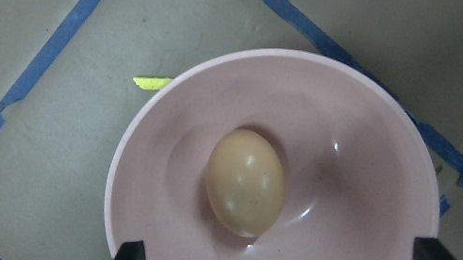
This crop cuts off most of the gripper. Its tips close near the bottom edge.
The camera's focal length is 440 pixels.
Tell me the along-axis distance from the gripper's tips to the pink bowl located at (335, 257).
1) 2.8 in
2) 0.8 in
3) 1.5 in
1)
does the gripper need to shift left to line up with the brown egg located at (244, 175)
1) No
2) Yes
2)
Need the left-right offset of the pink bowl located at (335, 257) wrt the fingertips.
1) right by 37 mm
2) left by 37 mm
1)
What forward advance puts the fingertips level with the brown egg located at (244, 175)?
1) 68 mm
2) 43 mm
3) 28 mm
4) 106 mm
1)
